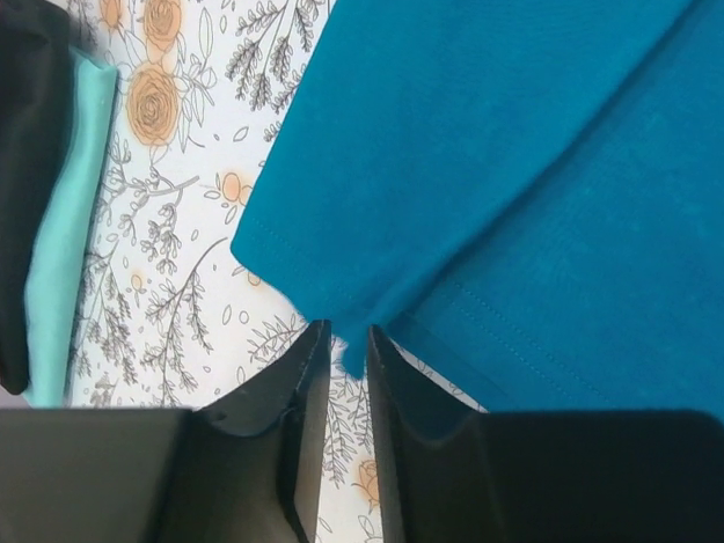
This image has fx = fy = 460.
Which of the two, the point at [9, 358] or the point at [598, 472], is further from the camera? The point at [9, 358] is more distant.
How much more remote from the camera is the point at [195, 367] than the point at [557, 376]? My estimate is 91 mm.
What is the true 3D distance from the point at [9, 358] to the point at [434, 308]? Approximately 275 mm.
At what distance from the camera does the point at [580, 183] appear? Approximately 140 mm.
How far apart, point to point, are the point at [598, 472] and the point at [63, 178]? Somewhere around 291 mm.
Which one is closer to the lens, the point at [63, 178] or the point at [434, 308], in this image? That would be the point at [434, 308].
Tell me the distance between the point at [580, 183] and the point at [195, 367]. approx 203 mm
